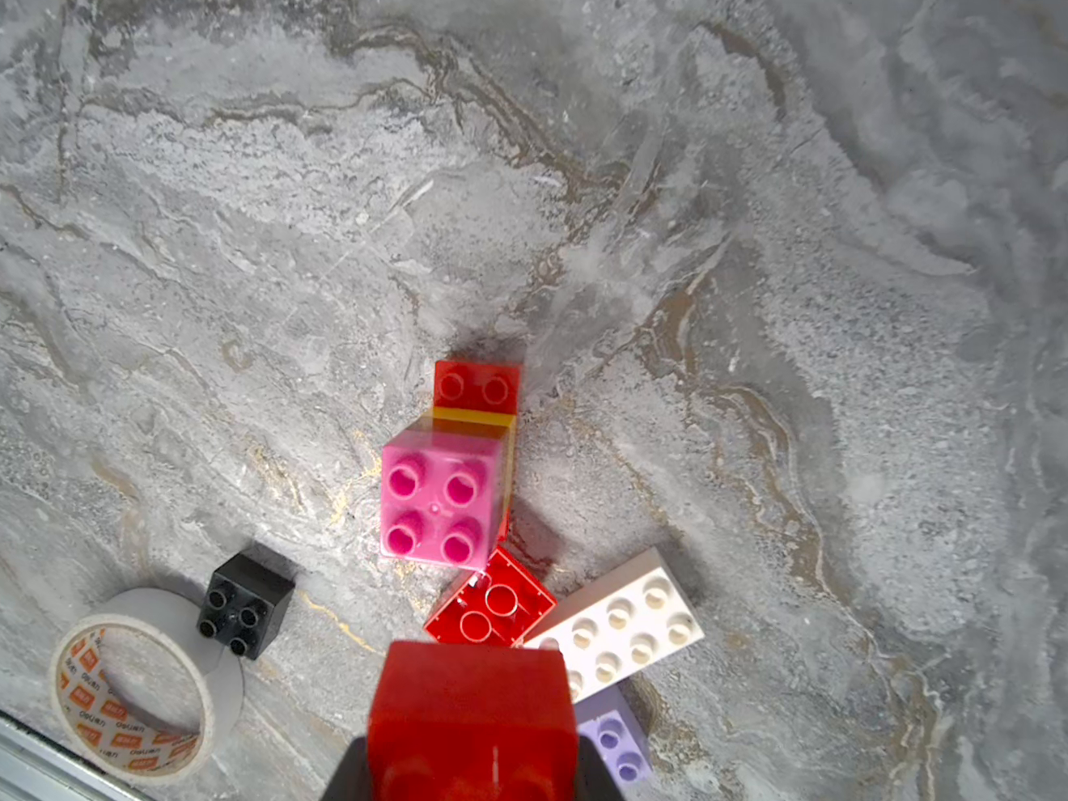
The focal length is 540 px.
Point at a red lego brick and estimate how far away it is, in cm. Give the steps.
Pixel: (475, 741)
Opposite edges: (371, 770), (573, 786)
Span in the image = √((573 − 371)² + (786 − 770)²) = 203 px
Real span ≈ 3.1 cm
Distance from the camera = focal length × real span / span in the image = 540 × 3.1 / 203 = 8.2 cm
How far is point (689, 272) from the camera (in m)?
0.197
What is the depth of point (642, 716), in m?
0.242
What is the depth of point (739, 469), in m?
0.210
